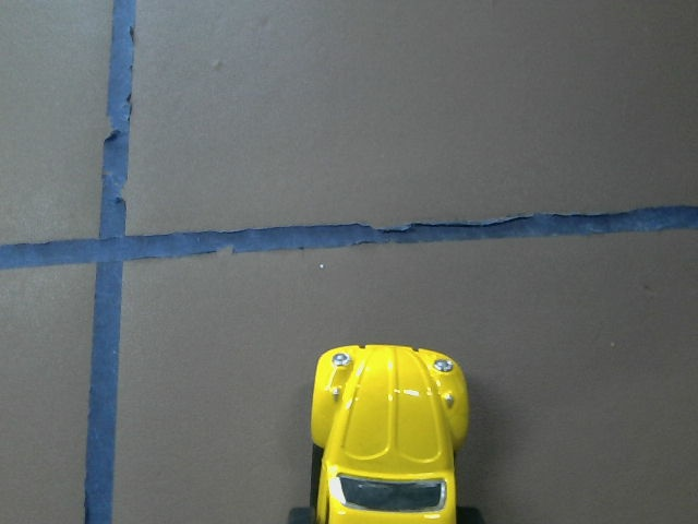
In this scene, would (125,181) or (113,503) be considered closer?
(113,503)

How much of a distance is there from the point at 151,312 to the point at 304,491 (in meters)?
0.085

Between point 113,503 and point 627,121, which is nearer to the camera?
point 113,503

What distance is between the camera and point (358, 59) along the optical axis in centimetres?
21.8

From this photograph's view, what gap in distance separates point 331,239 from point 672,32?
0.176 metres

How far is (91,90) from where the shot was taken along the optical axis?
214mm

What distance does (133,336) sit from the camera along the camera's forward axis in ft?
0.616

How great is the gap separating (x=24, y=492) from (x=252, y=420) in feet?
0.267

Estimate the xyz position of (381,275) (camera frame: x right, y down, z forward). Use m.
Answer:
(0.012, 0.004, 0.193)

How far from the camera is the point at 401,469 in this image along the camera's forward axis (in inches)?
5.25

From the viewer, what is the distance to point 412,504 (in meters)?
0.129

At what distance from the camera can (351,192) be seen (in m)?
0.202

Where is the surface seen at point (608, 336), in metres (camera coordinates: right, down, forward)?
(0.095, 0.026, 0.187)

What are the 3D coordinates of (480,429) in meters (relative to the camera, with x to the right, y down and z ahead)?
(0.046, 0.058, 0.179)

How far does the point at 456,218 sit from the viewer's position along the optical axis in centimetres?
19.9

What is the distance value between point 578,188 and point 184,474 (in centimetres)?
18.2

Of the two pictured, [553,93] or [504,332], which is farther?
[553,93]

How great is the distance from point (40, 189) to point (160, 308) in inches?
2.81

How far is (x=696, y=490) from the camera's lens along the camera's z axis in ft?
0.568

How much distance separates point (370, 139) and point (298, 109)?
0.108 feet

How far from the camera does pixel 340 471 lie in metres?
0.133
